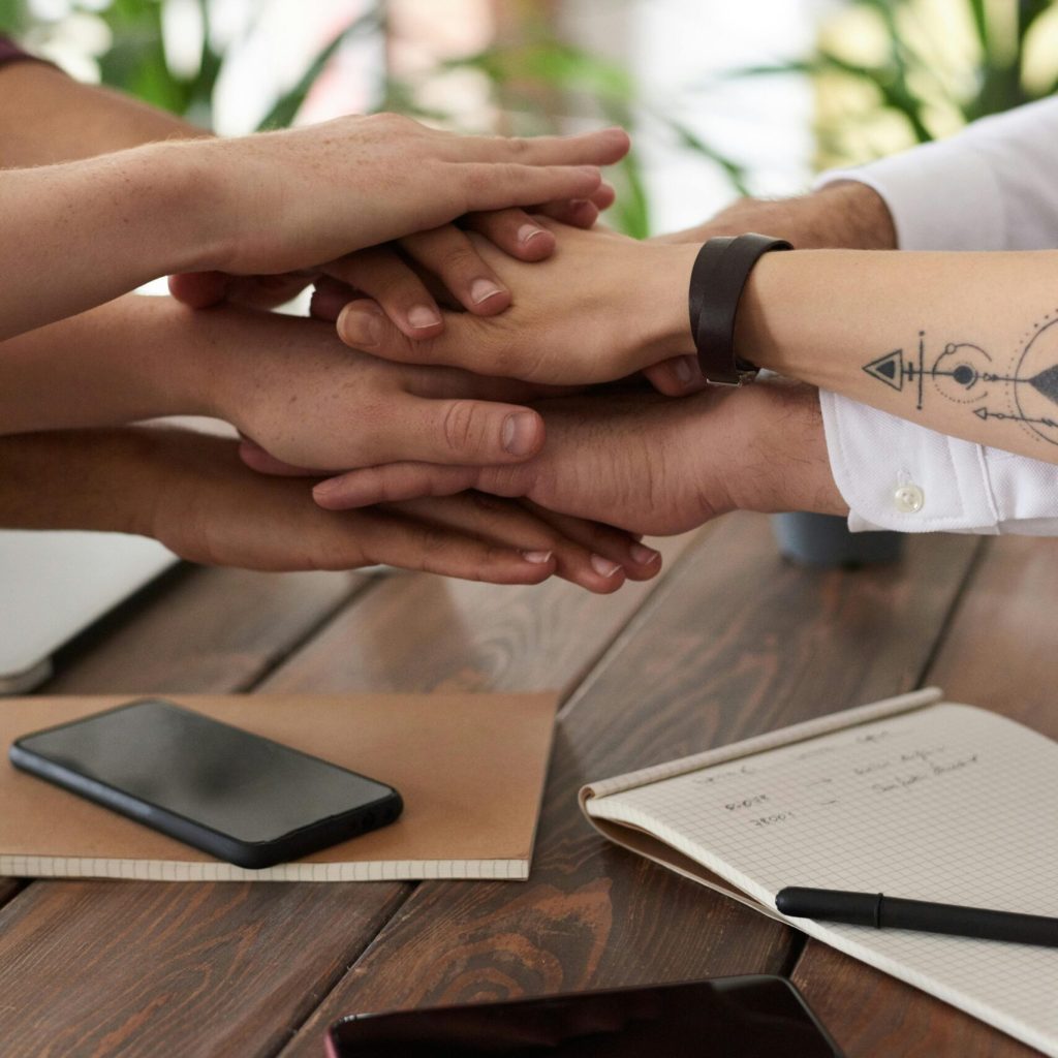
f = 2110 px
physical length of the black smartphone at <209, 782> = 142 mm
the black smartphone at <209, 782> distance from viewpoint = 775 mm
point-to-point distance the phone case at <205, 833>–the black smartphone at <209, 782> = 38 mm
